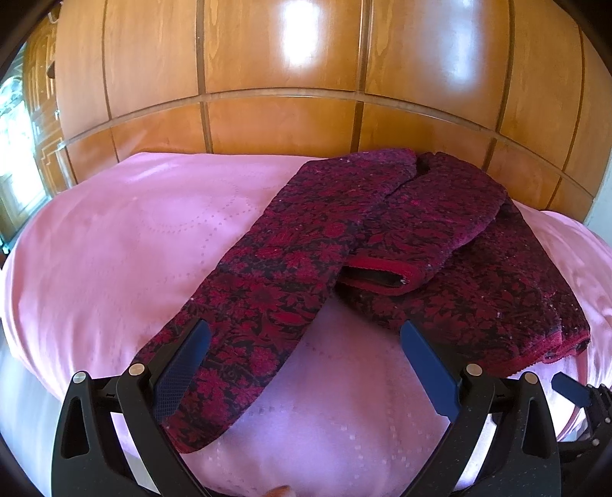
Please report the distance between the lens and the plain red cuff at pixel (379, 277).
Looks like 7.4 in.
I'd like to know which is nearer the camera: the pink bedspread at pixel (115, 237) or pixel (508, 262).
Pixel (508, 262) is closer.
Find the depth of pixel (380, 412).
Roughly 5.1 in.
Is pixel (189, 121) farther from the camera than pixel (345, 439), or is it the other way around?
My answer is pixel (189, 121).
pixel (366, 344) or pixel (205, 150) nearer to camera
Pixel (366, 344) is nearer the lens.
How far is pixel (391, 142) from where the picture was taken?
Roughly 20.5 in from the viewpoint.
